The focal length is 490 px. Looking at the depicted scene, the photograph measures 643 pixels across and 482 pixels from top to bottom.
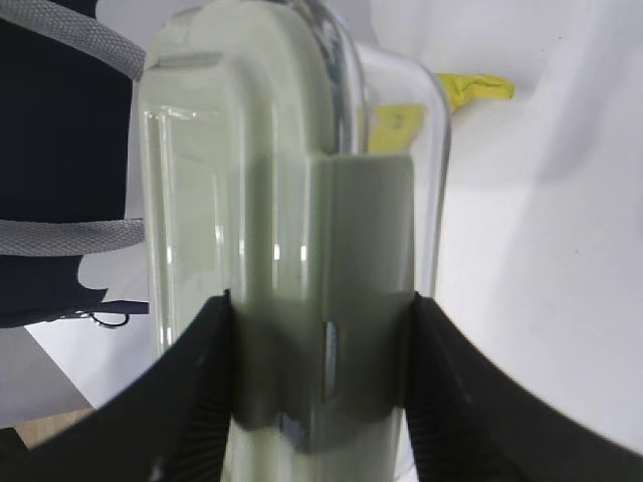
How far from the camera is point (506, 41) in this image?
0.932 ft

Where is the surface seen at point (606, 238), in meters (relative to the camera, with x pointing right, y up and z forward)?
(0.140, -0.008, 0.246)

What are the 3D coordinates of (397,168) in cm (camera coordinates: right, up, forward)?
(1.4, 1.1, 9.5)

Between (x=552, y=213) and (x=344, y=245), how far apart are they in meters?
0.206

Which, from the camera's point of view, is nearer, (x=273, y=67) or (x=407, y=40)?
(x=273, y=67)

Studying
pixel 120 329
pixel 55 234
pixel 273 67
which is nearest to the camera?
pixel 273 67

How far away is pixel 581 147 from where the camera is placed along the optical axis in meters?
0.256

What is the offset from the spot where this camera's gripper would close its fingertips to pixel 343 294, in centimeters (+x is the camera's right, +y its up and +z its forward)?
(0.5, 1.2, -2.8)

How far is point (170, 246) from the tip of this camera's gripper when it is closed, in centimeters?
5.3

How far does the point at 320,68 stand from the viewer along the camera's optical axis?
3.62 inches

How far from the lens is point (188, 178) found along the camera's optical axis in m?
0.128

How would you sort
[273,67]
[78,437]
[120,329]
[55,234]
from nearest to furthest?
[78,437] → [273,67] → [55,234] → [120,329]

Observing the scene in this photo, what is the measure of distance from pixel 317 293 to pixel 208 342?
22 millimetres

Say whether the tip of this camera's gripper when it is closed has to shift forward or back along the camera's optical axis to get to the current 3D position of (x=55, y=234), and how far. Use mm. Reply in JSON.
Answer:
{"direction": "forward", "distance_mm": 119}

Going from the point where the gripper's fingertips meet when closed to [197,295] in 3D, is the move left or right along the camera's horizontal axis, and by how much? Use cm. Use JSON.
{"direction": "left", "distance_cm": 3.3}

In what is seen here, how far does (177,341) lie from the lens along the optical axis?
0.305 feet

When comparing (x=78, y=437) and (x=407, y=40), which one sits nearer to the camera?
(x=78, y=437)

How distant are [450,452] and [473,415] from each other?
0.010 metres

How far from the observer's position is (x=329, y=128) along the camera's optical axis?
0.293 ft

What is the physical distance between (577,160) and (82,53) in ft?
0.854

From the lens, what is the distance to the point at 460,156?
0.292 m

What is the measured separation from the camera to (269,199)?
0.315 ft

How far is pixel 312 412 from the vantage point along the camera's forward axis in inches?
3.78

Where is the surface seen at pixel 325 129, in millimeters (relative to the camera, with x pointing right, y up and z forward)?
(0, 17, 89)

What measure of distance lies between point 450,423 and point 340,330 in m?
0.026

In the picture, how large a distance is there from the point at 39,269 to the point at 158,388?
20.6 cm

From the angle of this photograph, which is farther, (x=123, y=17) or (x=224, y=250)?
(x=123, y=17)
